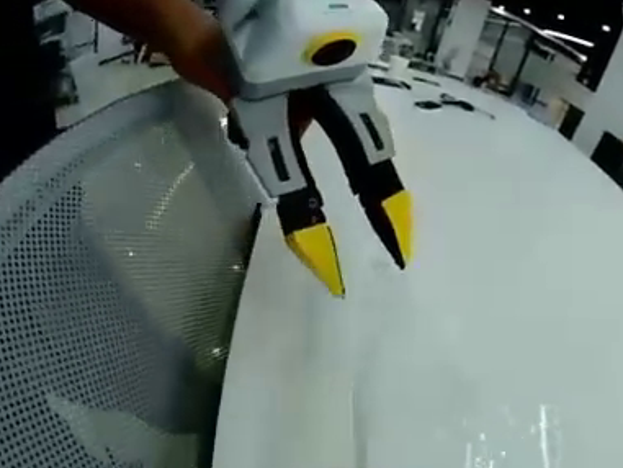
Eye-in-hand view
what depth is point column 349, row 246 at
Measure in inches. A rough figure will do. 13 inches.
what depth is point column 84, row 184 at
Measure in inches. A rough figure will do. 7 inches.
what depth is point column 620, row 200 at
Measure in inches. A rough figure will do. 32 inches.
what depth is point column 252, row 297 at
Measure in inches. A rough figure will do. 11 inches.
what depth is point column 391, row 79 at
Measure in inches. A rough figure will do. 43 inches.
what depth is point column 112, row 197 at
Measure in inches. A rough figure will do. 8 inches.
